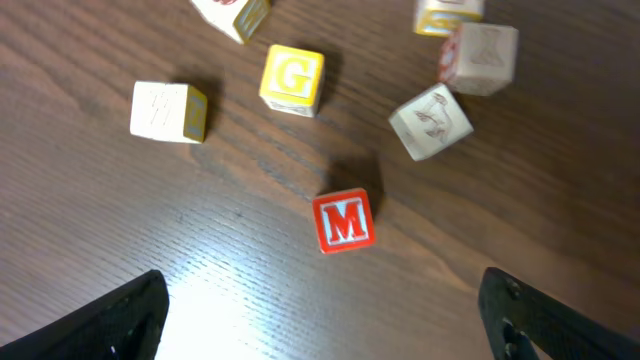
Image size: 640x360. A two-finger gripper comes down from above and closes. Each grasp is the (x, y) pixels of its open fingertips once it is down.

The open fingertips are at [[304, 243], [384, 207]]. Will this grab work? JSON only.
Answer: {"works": true}

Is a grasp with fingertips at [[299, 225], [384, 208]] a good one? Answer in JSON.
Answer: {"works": true}

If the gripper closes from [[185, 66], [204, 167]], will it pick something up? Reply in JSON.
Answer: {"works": true}

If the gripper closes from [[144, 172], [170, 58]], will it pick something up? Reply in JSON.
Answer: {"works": true}

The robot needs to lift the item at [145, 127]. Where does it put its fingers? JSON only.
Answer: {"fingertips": [[165, 60], [193, 176]]}

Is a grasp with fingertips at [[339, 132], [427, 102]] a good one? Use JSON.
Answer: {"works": false, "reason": "finger_hits_object"}

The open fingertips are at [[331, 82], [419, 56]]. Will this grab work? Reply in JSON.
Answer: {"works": false, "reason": "misses"}

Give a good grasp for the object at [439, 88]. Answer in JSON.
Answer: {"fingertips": [[375, 95], [469, 160]]}

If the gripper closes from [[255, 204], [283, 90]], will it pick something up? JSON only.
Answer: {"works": false, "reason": "finger_hits_object"}

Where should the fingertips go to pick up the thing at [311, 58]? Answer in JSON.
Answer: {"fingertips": [[254, 78], [338, 97]]}

